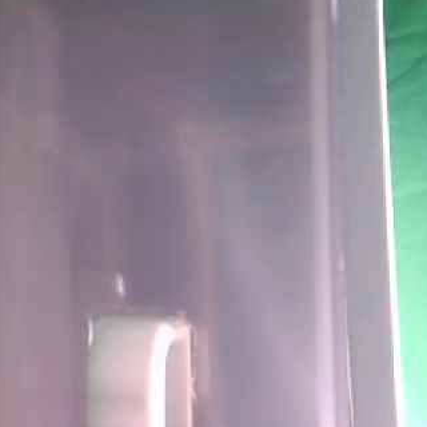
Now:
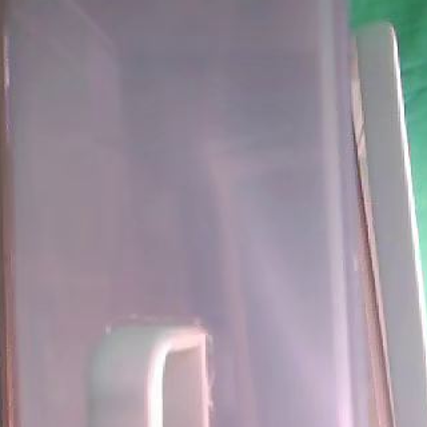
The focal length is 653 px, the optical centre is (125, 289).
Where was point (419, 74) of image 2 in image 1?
[418, 41]
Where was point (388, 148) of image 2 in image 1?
[365, 104]
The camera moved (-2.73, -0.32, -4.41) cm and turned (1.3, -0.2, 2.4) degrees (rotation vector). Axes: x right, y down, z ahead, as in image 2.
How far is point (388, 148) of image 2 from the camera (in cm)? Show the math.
In image 1: (365, 104)
Lens distortion: small
With the camera's turn undone = (365, 104) rotated by (-1.3, 0.2, -2.4) degrees = (358, 110)
Disparity in y = 110 - 148 = -38 px
Pixels from centre = 110 - 289 = -179 px
Depth = (focal length * move down - pixels from centre * move ahead) / disparity = (653 * (-0.32) - (-179) * (-4.41)) / (-38) = (-208.96 - 789.39) / (-38) = -998.35 / (-38) = 26.3 cm
